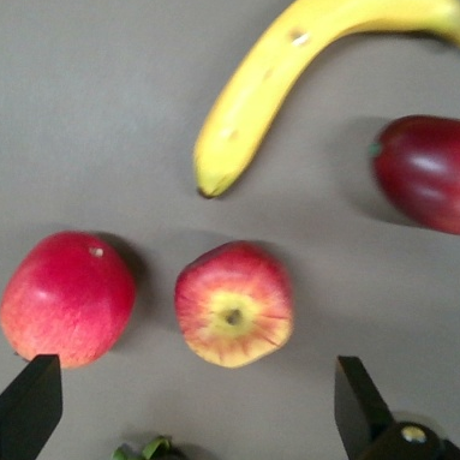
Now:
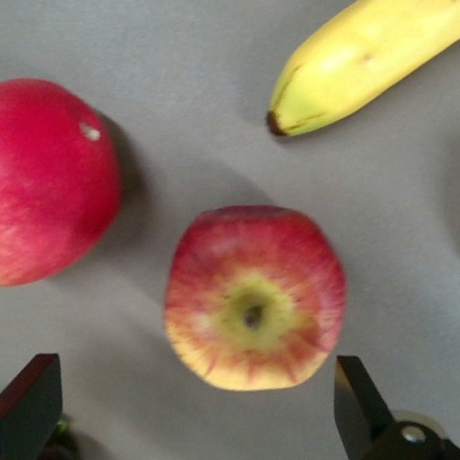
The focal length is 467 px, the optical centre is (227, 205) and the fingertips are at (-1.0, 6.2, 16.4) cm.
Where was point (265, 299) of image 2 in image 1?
[234, 303]
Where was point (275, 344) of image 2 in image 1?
[251, 326]
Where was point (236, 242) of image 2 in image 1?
[201, 278]
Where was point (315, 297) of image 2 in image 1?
[262, 289]
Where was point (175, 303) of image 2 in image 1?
[185, 328]
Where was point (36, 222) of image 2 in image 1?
[88, 318]
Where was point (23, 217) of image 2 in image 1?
[80, 318]
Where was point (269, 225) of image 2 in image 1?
[215, 260]
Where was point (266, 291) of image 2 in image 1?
[232, 299]
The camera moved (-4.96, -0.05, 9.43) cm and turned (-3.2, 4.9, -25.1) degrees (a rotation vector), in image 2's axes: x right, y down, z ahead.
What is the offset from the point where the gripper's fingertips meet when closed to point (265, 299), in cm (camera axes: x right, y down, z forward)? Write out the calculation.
In image 1: (234, 303)
Lens distortion: small
Without the rotation = (234, 303) rotated by (3.2, -4.9, 25.1) degrees = (159, 263)
Disparity in x = 159 - 265 = -106 px
Pixels from centre = 159 - 227 = -68 px
Depth = (focal length · move right - pixels from centre · move ahead) / disparity = (467 · (-4.96) - (-68) · 9.43) / (-106) = (-2316.32 - (-641.24)) / (-106) = -1675.08 / (-106) = 15.8 cm
Right of the camera = (x - centre x) · depth / focal length = (265 - 227) · 15.8 / 467 = 1.3 cm
Down from the camera = (y - centre y) · depth / focal length = (299 - 205) · 15.8 / 467 = 3.2 cm
Offset = (right, down, depth) - fingertips = (1.3, 3.2, 15.8) - (-1.0, 6.2, 16.4) = (2.3, -3.0, -0.6) cm
Would the fingertips close on that exact spot? no
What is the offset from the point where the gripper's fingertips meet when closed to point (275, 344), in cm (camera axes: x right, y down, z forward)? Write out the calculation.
In image 1: (251, 326)
Lens distortion: small
Without the rotation = (251, 326) rotated by (3.2, -4.9, 25.1) degrees = (165, 290)
Disparity in x = 165 - 275 = -110 px
Pixels from centre = 165 - 227 = -62 px
Depth = (focal length · move right - pixels from centre · move ahead) / disparity = (467 · (-4.96) - (-62) · 9.43) / (-110) = (-2316.32 - (-584.66)) / (-110) = -1731.66 / (-110) = 15.7 cm
Right of the camera = (x - centre x) · depth / focal length = (275 - 227) · 15.7 / 467 = 1.6 cm
Down from the camera = (y - centre y) · depth / focal length = (344 - 205) · 15.7 / 467 = 4.7 cm
Offset = (right, down, depth) - fingertips = (1.6, 4.7, 15.7) - (-1.0, 6.2, 16.4) = (2.6, -1.5, -0.7) cm
Would the fingertips close on that exact spot? maybe
